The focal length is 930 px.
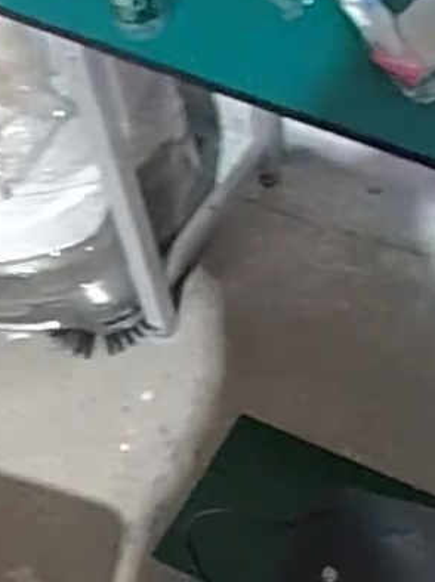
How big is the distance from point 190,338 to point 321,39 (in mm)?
750

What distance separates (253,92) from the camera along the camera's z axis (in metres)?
1.074

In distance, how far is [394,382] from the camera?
1647 millimetres

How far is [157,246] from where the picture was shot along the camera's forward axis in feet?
5.729

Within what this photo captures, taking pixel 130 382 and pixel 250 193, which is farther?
pixel 250 193

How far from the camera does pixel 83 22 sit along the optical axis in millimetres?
1148

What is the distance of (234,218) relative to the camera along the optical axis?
1872mm

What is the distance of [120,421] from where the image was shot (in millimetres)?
1656

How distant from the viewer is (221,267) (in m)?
1.804

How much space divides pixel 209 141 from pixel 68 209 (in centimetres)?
49.8

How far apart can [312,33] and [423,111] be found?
182 mm

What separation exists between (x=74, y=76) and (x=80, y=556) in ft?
2.398

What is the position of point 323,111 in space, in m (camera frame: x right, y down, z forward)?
(0.120, -0.200, 1.049)

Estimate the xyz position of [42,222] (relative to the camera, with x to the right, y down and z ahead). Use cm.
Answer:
(-28.8, -11.1, 160.2)

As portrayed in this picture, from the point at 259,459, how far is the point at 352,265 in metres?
0.670

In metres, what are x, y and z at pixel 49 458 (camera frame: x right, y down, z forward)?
(-0.288, 0.291, 1.635)

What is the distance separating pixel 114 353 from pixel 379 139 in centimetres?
85.2

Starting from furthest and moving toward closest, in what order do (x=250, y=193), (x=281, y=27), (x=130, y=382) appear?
1. (x=250, y=193)
2. (x=130, y=382)
3. (x=281, y=27)

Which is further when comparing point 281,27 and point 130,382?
point 130,382

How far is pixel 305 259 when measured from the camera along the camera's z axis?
1.835 m

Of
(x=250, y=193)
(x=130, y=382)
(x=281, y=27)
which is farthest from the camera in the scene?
(x=250, y=193)

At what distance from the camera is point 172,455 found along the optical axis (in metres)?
1.612
